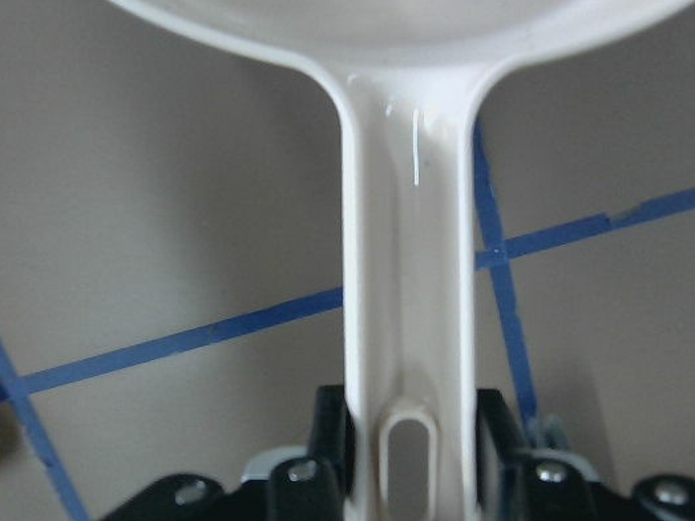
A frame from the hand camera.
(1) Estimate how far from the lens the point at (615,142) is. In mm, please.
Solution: 276mm
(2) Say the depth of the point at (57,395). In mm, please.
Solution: 286mm
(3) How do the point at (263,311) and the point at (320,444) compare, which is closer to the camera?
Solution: The point at (320,444)
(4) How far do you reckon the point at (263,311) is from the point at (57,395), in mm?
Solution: 103mm
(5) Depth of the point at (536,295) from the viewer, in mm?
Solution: 288mm
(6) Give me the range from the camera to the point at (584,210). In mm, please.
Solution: 281mm
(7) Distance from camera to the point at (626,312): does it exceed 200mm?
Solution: Yes
